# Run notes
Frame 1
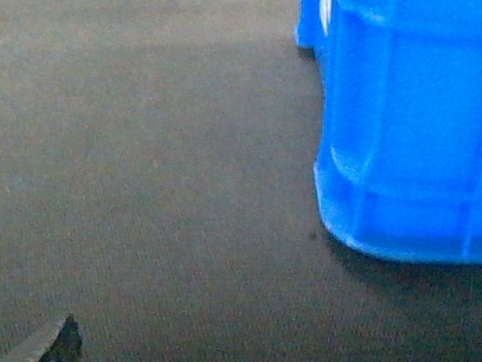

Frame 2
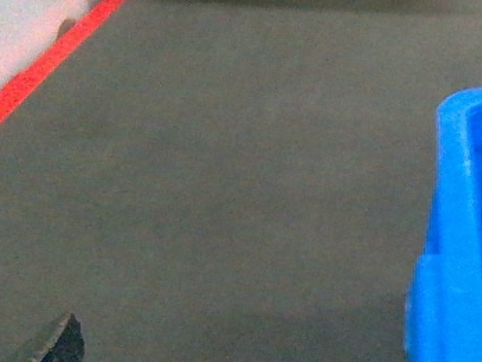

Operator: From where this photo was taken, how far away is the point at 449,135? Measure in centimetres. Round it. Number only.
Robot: 27
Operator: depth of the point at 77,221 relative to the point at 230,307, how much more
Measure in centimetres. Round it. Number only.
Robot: 10
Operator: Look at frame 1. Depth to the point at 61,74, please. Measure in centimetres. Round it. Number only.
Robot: 43
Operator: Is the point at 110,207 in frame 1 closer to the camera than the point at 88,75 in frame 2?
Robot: yes
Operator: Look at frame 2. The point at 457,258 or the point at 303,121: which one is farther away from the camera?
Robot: point at 303,121
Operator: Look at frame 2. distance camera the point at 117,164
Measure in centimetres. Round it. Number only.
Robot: 58
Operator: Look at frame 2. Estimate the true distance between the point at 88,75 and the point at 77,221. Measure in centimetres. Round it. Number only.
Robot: 30
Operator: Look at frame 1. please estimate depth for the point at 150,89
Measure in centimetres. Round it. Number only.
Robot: 40
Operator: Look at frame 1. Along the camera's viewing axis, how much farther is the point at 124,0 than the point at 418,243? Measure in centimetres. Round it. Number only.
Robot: 46
